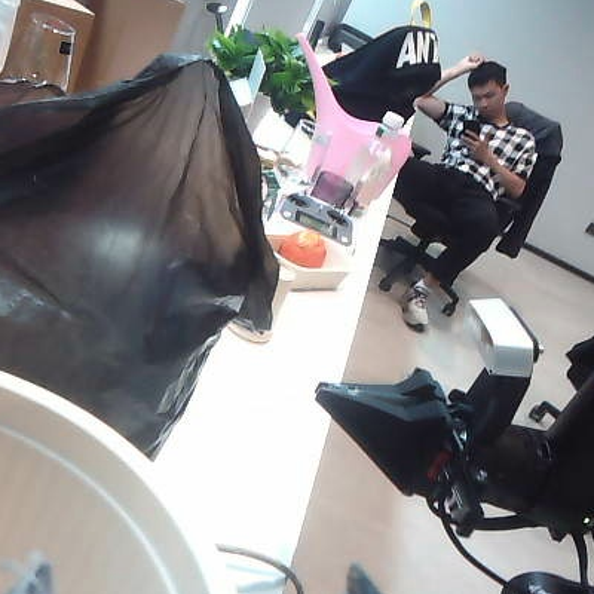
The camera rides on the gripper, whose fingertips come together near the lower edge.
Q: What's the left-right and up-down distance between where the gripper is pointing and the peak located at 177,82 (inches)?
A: Left: 1.5 inches and up: 0.7 inches
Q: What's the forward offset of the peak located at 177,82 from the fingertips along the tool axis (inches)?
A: 12.0 inches
